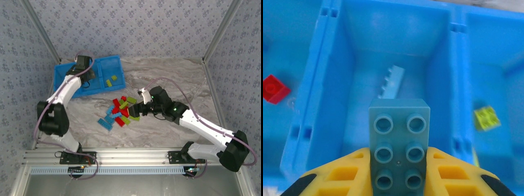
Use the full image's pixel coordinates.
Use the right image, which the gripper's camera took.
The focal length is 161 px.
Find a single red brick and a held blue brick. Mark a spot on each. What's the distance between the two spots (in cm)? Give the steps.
Single red brick: at (275, 87), depth: about 24.1 cm
Held blue brick: at (399, 127), depth: about 8.1 cm
Offset across the image: about 18.7 cm
Depth offset = 24.1 - 8.1 = 16.0 cm
Distance = sqrt(offset across the image^2 + depth offset^2) = sqrt(18.7^2 + 16.0^2) = 24.6 cm
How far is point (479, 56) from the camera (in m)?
0.281
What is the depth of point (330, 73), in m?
0.177
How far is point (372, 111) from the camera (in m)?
0.079
